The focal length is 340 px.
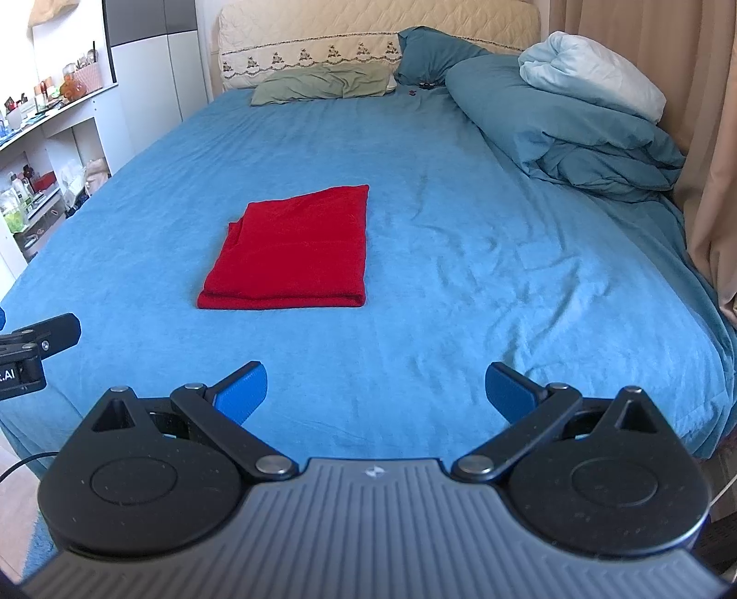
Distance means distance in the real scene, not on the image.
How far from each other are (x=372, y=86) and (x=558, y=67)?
93.6 centimetres

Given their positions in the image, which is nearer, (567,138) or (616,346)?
(616,346)

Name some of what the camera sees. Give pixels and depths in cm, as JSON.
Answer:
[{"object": "blue bed", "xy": [460, 222], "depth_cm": 54.6}, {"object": "red cloth", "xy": [294, 251], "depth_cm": 48.9}]

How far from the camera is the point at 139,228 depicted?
597mm

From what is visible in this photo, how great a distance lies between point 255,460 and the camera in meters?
0.060

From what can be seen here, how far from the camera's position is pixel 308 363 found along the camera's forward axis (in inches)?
13.97

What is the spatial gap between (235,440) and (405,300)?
36.1cm

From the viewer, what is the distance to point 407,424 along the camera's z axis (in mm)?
301

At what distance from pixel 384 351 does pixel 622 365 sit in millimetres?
289

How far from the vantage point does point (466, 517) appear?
4.6 cm

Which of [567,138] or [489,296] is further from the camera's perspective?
[567,138]

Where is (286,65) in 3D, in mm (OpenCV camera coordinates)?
(-475, -1223, 1480)

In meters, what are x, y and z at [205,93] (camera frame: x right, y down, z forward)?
(-1.042, -1.237, 1.645)

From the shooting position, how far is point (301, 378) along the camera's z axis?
340 millimetres

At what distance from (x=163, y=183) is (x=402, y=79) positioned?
48.17 inches

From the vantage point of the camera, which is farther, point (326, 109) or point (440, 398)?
point (326, 109)

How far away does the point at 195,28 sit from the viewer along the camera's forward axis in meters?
1.384

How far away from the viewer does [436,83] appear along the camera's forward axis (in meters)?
1.384
